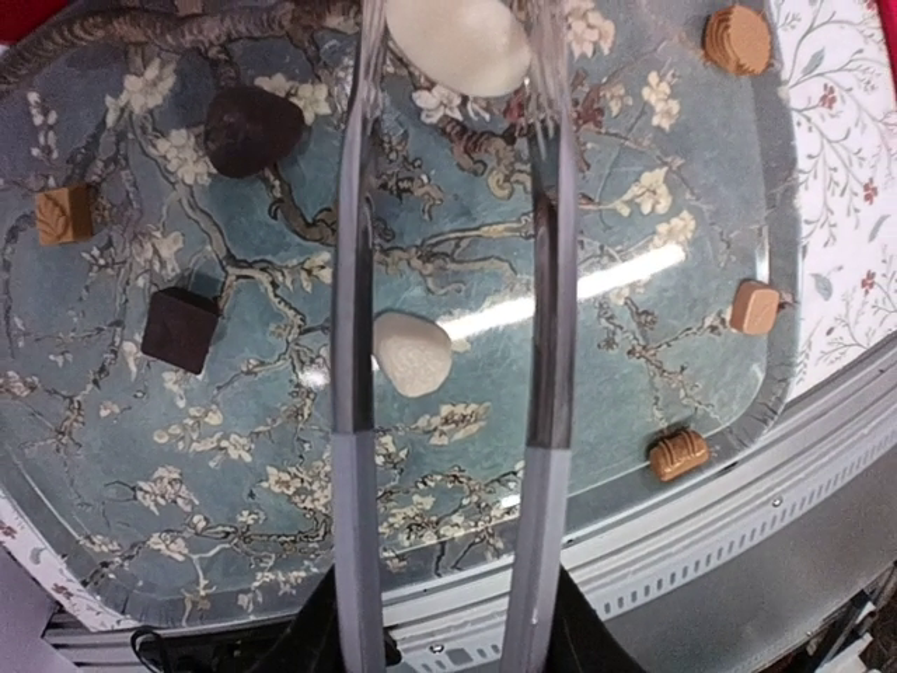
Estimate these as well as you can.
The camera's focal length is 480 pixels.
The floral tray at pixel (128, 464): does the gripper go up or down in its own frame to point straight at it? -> It's down in the gripper's frame.
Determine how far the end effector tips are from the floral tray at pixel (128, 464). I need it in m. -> It measures 0.189 meters.
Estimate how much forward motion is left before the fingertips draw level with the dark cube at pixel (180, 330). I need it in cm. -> It's 7.9 centimeters.
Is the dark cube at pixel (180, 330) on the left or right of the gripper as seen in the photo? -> Left, I think.
